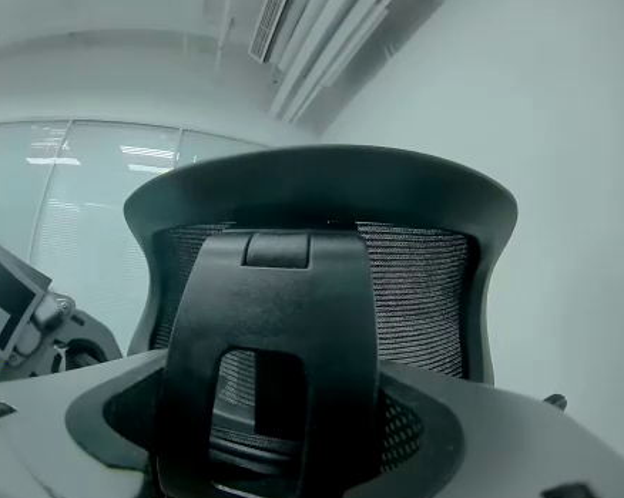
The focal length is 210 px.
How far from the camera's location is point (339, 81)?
187.2cm

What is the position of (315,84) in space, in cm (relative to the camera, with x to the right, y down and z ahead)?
(9.3, -140.9, 160.7)

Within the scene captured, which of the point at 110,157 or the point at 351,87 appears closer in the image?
the point at 110,157

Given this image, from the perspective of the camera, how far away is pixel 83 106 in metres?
1.027

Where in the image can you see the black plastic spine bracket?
(267, 380)

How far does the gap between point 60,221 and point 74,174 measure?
16.59 inches

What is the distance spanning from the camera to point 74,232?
101.9 centimetres

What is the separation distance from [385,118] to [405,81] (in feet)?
0.920

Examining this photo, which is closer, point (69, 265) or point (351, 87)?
point (69, 265)

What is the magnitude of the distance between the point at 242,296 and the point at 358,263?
45 millimetres

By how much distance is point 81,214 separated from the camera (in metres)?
1.057

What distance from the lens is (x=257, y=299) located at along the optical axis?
0.244 ft

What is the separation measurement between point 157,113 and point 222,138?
0.673 m

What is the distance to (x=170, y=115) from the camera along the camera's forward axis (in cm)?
146.4

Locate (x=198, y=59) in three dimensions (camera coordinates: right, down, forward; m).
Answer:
(-1.099, -2.082, 1.627)

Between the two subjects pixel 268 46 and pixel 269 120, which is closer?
pixel 268 46

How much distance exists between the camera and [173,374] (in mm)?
60

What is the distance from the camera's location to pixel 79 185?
1.050 meters
